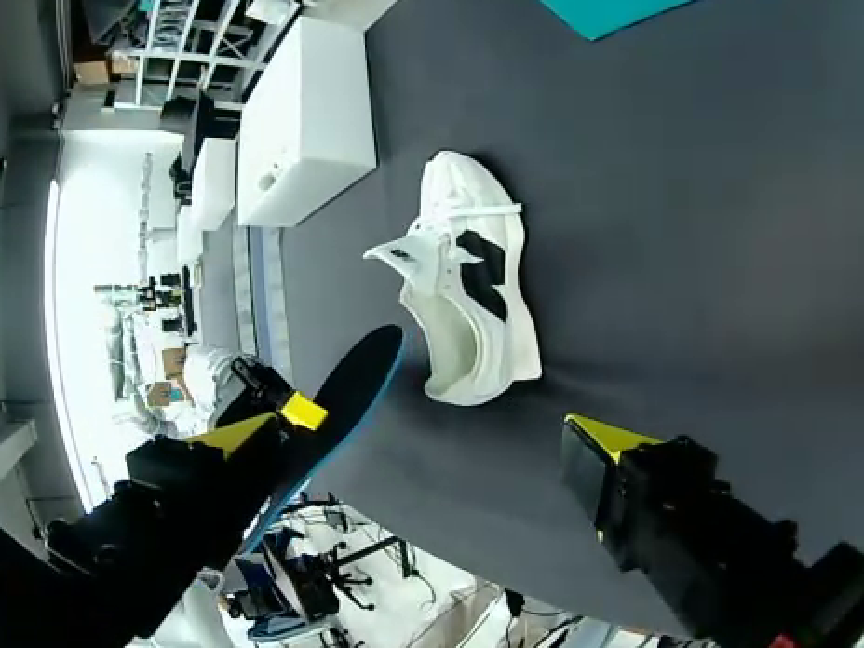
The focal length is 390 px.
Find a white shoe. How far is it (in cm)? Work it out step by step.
Pixel: (459, 254)
Opposite edges: (402, 304), (521, 251)
Span in the image = √((521 − 402)² + (304 − 251)²) = 130 px
Real span ≈ 14.0 cm
Distance from the camera = focal length × real span ÷ span in the image = 390 × 14.0 ÷ 130 = 42.0 cm
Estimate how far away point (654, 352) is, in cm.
30.8
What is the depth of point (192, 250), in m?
2.321
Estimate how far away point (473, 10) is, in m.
0.448
